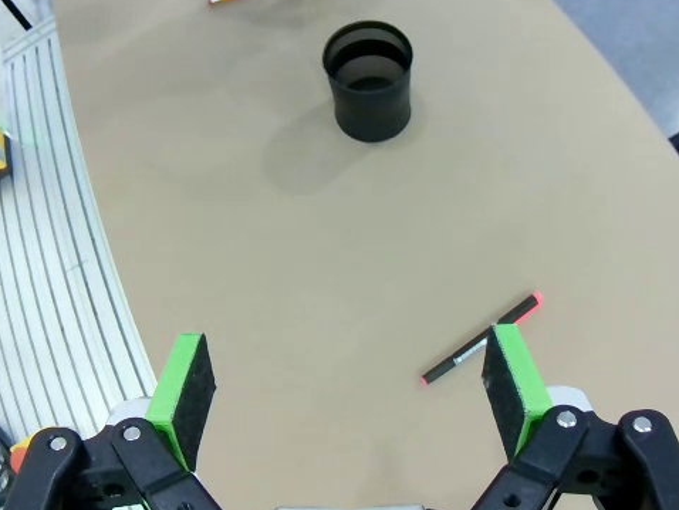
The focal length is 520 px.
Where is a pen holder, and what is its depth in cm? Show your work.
Pixel: (370, 54)
Opposite edges: (367, 22), (367, 141)
Size in the image = 141 - 22 = 119 px
Actual size ≈ 12.0 cm
Depth = focal length × actual size / size in the image = 520 × 12.0 / 119 = 52.4 cm
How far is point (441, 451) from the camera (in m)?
0.417
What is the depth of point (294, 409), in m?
0.444
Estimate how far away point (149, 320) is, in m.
0.489
